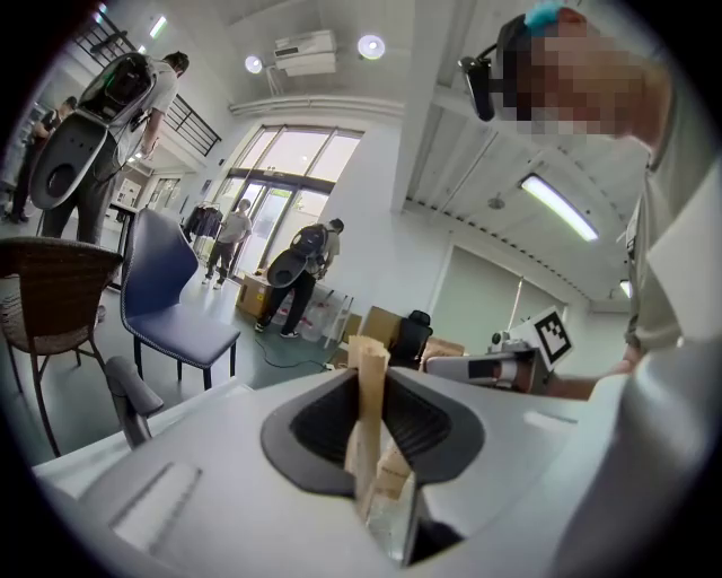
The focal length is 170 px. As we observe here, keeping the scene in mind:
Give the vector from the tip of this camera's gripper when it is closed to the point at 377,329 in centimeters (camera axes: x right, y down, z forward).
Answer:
(17.6, 60.4, 253.4)

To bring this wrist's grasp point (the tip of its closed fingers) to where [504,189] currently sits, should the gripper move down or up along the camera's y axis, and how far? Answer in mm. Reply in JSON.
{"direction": "up", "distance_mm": 1269}

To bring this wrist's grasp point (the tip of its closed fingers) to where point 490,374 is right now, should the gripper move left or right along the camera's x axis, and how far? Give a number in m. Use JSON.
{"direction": "right", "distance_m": 0.130}

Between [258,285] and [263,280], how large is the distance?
0.108 meters

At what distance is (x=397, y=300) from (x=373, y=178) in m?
2.276

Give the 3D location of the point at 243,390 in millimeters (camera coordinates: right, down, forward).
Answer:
(-313, 262, 341)

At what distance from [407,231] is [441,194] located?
813 millimetres

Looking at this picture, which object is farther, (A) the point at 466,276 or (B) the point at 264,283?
(A) the point at 466,276

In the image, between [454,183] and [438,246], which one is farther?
[438,246]

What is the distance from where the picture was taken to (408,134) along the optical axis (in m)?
1.245

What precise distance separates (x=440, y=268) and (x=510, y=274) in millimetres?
1597

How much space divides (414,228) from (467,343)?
7.458ft

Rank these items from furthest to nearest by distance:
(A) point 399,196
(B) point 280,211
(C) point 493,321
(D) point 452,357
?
(B) point 280,211 → (C) point 493,321 → (A) point 399,196 → (D) point 452,357

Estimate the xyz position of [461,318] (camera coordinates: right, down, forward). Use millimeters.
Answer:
(1701, 556, 2760)

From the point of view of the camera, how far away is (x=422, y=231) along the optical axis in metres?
2.788

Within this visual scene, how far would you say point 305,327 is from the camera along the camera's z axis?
2.142 m

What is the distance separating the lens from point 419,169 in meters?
1.962

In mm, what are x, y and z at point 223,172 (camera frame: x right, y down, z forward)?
(-3587, -2926, 3067)

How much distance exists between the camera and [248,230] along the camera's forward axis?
248.1 centimetres

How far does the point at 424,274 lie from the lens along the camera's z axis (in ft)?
9.059

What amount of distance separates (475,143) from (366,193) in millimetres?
1964

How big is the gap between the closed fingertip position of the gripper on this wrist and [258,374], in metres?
1.381

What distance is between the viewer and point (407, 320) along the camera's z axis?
259.7cm

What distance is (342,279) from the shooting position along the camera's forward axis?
2763 millimetres

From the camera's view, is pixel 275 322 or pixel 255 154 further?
pixel 255 154

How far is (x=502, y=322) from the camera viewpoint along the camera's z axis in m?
2.752

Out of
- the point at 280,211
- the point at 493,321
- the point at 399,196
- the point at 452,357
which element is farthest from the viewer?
the point at 280,211
